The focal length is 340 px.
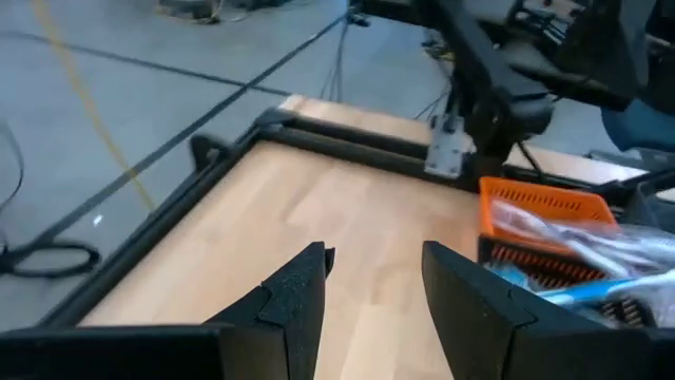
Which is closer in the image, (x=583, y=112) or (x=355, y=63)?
(x=583, y=112)

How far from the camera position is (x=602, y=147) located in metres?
2.200

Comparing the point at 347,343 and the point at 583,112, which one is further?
the point at 583,112

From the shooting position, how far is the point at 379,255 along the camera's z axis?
0.409 metres

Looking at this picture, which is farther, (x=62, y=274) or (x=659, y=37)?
(x=62, y=274)

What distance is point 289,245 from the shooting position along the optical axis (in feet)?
1.352

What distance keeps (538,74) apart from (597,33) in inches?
22.95

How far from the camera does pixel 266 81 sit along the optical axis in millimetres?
2706

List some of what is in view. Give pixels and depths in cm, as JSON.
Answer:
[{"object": "orange plastic basket", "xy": [550, 203], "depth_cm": 44.0}]

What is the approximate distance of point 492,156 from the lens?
1.568ft

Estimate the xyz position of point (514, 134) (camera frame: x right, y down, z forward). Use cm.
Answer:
(22.6, -7.7, 44.2)

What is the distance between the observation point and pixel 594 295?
30.4 centimetres

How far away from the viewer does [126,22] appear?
11.824 feet

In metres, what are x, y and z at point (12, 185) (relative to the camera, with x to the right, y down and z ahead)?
(-1.631, -0.040, 1.681)

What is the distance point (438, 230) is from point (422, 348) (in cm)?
16.2

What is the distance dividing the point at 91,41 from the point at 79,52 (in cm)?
25.6

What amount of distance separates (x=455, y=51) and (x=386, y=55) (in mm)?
2920

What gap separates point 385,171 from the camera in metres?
0.530
